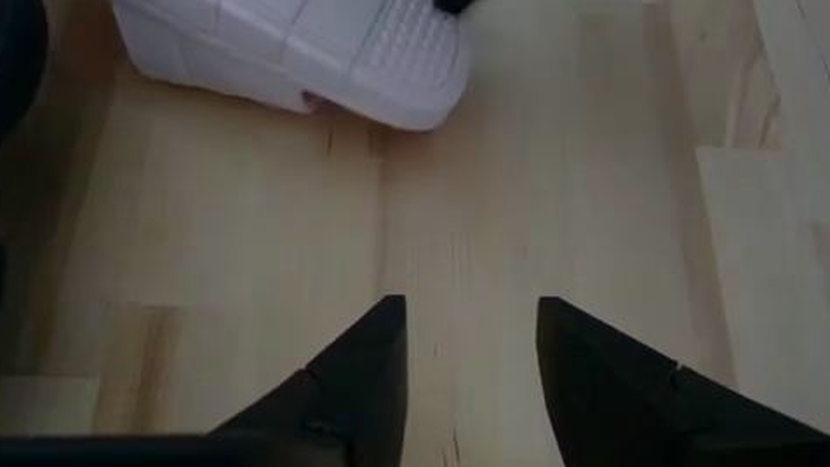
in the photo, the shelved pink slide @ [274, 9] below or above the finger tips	above
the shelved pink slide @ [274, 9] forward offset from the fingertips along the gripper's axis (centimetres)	9.9
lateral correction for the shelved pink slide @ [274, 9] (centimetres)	left: 5.9
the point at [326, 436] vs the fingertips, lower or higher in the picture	lower
